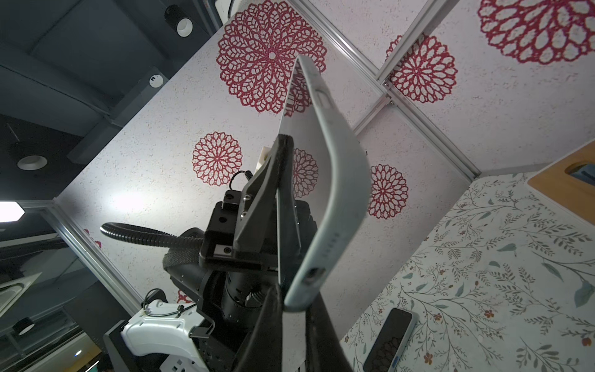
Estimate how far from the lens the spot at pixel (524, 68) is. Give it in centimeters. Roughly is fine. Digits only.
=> 41
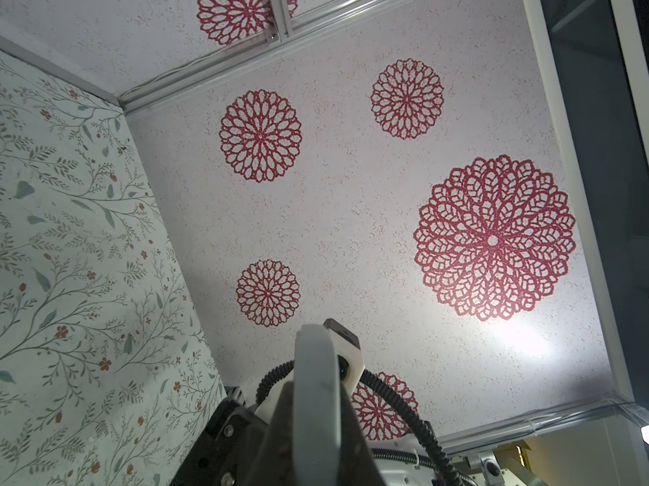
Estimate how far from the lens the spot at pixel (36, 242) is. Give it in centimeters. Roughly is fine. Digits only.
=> 34
